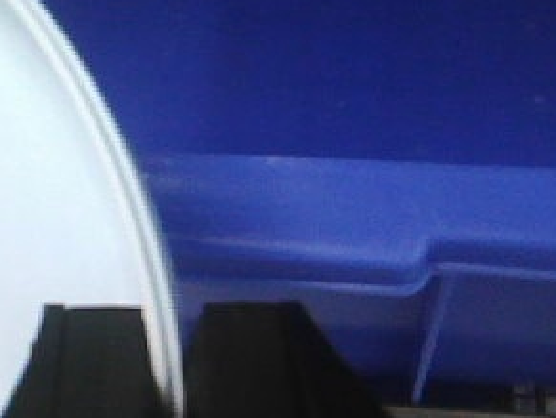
Question: Find which of the blue bin at x=415, y=33 and point x=285, y=296 lies farther from the camera.
Answer: The blue bin at x=415, y=33.

Question: Find which of point x=20, y=35 and point x=398, y=86 lies farther from the camera.
Answer: Point x=398, y=86.

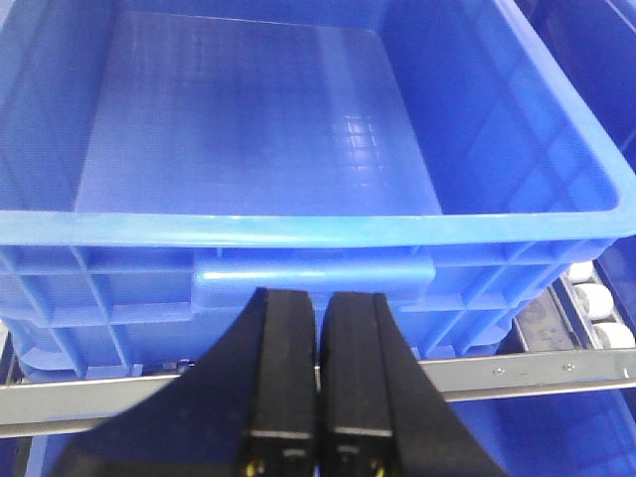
Question: Find which of the bin handle at x=312, y=273 and point x=397, y=184 lies farther from the camera.
Answer: Point x=397, y=184.

Question: Find which of point x=594, y=160 and point x=178, y=402 lies farther from the camera.
Answer: Point x=594, y=160.

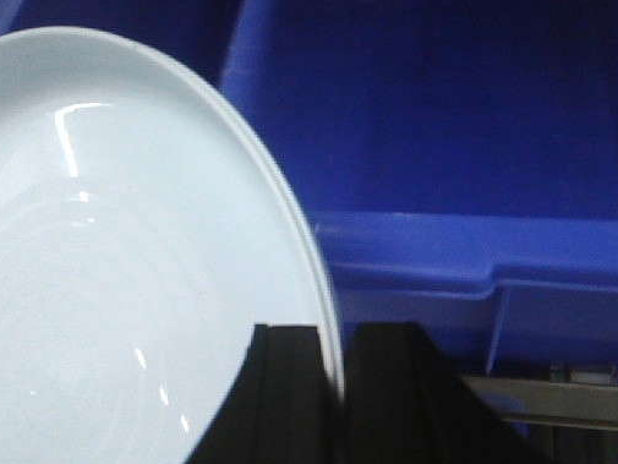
Question: Find which of the blue crate at x=493, y=113 and point x=146, y=454 lies farther from the camera.
Answer: The blue crate at x=493, y=113.

Question: Find which of point x=167, y=255 and point x=585, y=250 lies farther from the camera.
Answer: Point x=585, y=250.

